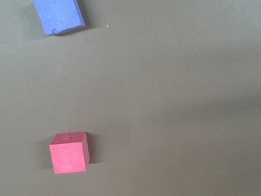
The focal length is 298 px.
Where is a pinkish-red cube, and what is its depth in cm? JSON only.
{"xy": [70, 153], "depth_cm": 54.4}
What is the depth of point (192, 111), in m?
0.591
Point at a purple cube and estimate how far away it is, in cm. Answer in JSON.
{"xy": [59, 12], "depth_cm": 47.5}
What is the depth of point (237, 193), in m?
0.651
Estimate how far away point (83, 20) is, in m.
0.526
